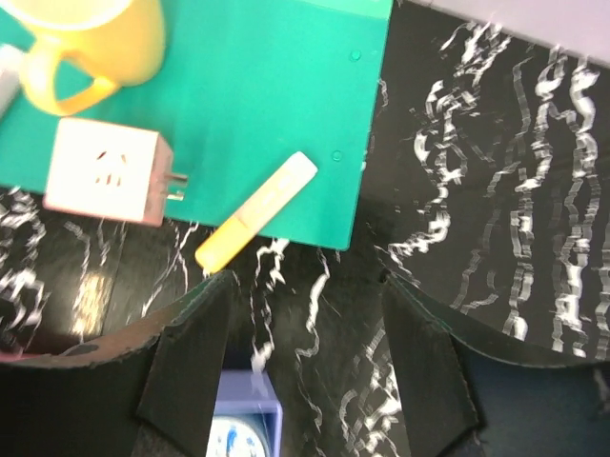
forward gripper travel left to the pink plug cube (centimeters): 10.2
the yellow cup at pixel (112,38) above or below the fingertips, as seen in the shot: above
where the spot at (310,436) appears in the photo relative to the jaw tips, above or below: below
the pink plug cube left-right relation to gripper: left
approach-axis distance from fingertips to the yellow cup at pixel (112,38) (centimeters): 14.3
